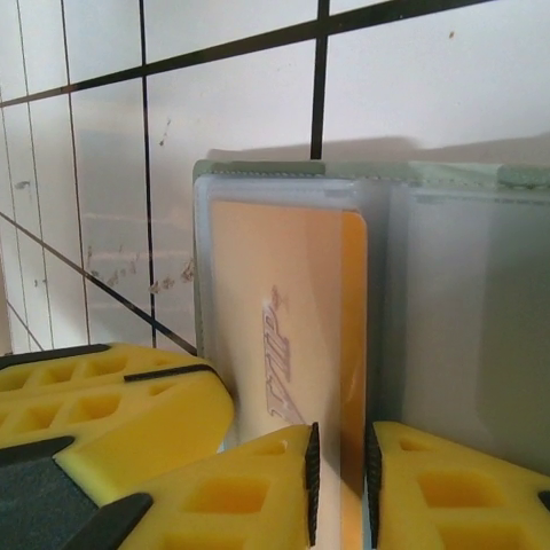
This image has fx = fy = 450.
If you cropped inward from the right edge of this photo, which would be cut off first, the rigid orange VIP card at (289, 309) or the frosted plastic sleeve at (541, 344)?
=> the frosted plastic sleeve
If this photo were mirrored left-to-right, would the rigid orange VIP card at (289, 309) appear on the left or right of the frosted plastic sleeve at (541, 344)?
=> right
